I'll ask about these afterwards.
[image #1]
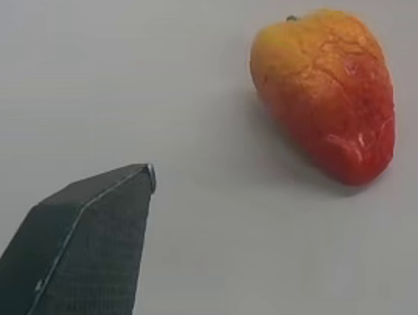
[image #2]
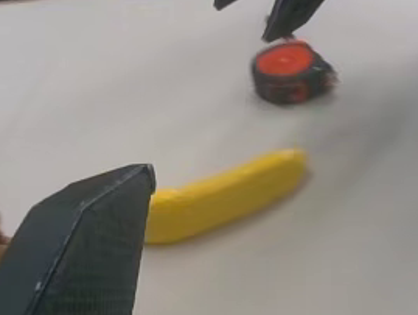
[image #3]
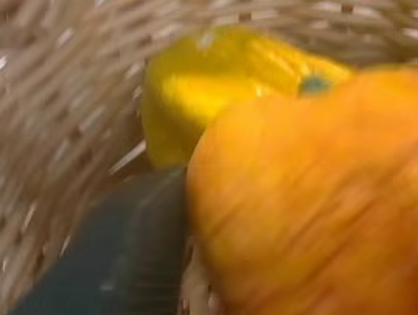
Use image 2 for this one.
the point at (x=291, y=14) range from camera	427 mm
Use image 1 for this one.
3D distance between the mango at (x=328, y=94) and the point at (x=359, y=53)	21 mm
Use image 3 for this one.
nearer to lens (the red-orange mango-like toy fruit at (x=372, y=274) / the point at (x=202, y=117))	the red-orange mango-like toy fruit at (x=372, y=274)
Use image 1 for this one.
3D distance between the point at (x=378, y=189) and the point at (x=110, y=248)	172 mm
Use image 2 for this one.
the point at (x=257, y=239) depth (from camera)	382 mm
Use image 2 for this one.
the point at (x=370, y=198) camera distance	393 mm
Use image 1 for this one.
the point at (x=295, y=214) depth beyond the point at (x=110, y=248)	152 mm
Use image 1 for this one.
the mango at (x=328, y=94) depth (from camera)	225 mm
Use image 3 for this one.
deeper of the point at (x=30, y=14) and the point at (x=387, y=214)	the point at (x=30, y=14)
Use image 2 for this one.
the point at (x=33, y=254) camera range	71 mm
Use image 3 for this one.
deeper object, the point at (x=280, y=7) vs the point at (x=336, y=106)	the point at (x=280, y=7)
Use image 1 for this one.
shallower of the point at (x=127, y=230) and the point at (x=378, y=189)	the point at (x=127, y=230)
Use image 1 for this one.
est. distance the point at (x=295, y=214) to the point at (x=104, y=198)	160 mm
